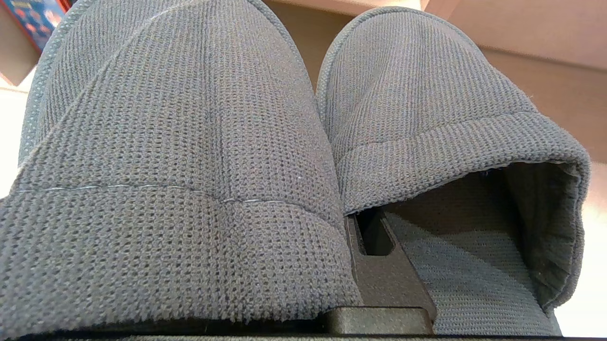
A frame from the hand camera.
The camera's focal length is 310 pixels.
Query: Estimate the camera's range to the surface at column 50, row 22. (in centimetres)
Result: 65.8 cm or so.
